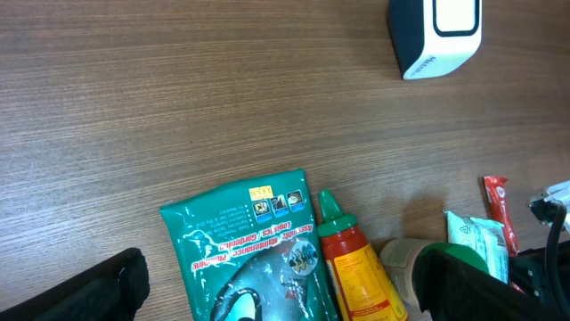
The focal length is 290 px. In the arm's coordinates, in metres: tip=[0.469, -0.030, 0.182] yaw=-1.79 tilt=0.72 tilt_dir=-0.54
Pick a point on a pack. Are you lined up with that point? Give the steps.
Pack: pixel (242, 228)
Going straight down, the gripper lands at: (232, 238)
Gap right in the picture: about 0.009 m
Gap up in the picture: about 0.008 m
Picture right, in the arm's axes = (cos(yaw), sin(yaw)) = (cos(-1.79), sin(-1.79)) = (-0.217, -0.976)
Picture up, in the arm's axes = (-sin(yaw), cos(yaw)) = (0.976, -0.217)
Move = gap right * picture right + gap up * picture up = 0.009 * (-0.217, -0.976) + 0.008 * (0.976, -0.217) = (0.006, -0.011) m
New position = tip + move = (0.469, -0.030) + (0.006, -0.011) = (0.475, -0.041) m
Distance to move = sqrt(0.006^2 + (-0.011)^2) = 0.013 m
Lined up (within 0.02 m)? 0.013 < 0.02, so yes
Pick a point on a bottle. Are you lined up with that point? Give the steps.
Bottle: pixel (365, 291)
Going straight down, the gripper lands at: (232, 238)
Gap right in the picture: about 0.117 m
Gap up in the picture: about -0.045 m
Picture right, in the arm's axes = (cos(yaw), sin(yaw)) = (cos(-1.79), sin(-1.79)) = (-0.217, -0.976)
Picture up, in the arm's axes = (-sin(yaw), cos(yaw)) = (0.976, -0.217)
Move = gap right * picture right + gap up * picture up = 0.117 * (-0.217, -0.976) + (-0.045) * (0.976, -0.217) = (-0.069, -0.104) m
New position = tip + move = (0.469, -0.030) + (-0.069, -0.104) = (0.400, -0.134) m
Distance to move = sqrt((-0.069)^2 + (-0.104)^2) = 0.125 m
Lined up (within 0.02 m)? 0.125 >= 0.02, so no
